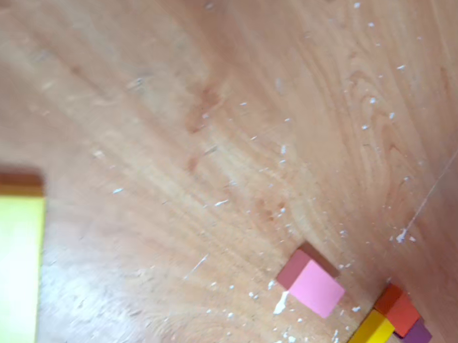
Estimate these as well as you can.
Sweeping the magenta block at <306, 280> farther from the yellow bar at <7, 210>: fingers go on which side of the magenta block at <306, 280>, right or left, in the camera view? Left
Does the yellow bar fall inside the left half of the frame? Yes
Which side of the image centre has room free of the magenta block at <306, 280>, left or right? Left
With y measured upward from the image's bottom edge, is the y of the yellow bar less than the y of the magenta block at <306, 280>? No
